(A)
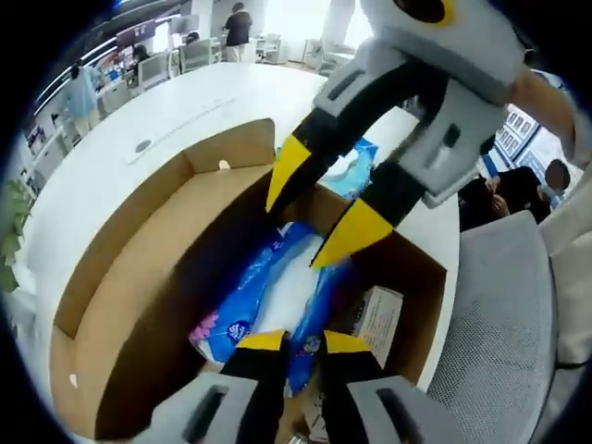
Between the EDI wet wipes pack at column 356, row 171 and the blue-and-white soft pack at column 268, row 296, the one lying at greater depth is the EDI wet wipes pack.
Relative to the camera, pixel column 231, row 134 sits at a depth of 5.8 inches.
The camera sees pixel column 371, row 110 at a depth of 3.2 inches.
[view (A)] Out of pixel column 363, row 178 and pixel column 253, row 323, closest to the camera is pixel column 253, row 323.
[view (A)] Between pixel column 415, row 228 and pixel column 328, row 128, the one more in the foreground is pixel column 328, row 128.
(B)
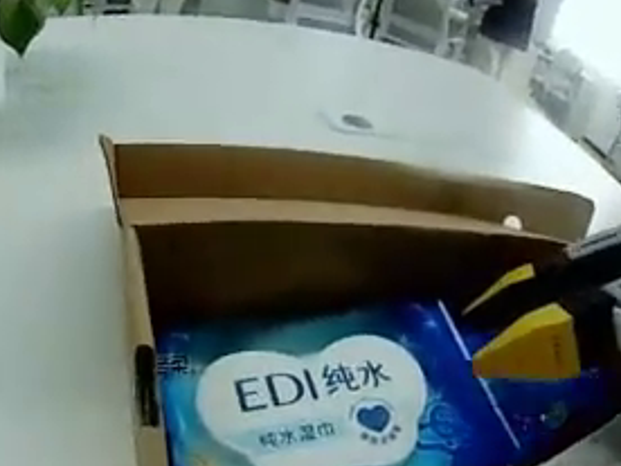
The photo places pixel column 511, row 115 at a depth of 36.5 inches.
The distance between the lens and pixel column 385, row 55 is 39.7 inches.
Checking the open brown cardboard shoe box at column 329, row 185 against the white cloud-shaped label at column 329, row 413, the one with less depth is the white cloud-shaped label.
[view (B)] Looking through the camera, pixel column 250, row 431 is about 7.2 inches away.
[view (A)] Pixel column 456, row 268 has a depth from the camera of 9.2 inches.
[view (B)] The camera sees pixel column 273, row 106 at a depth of 22.5 inches.
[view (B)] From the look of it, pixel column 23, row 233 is 11.5 inches from the camera.
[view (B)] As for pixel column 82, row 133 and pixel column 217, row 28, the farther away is pixel column 217, row 28.
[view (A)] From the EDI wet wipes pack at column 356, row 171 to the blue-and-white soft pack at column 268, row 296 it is 7.1 inches.
